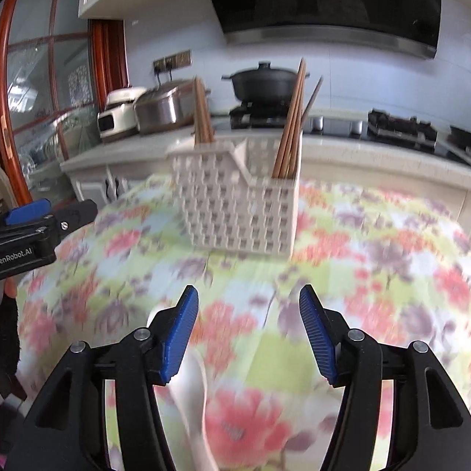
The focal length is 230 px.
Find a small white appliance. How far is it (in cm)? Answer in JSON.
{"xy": [116, 123], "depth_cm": 82.9}
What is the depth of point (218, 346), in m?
0.199
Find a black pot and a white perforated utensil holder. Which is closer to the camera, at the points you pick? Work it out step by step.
Black pot: at (266, 85), depth ≈ 58.1 cm
White perforated utensil holder: at (231, 205), depth ≈ 25.8 cm
Compare the depths: 25.8 < 58.1
Closer to the camera: white perforated utensil holder
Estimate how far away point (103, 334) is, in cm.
20.7
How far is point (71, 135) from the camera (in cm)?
107.5
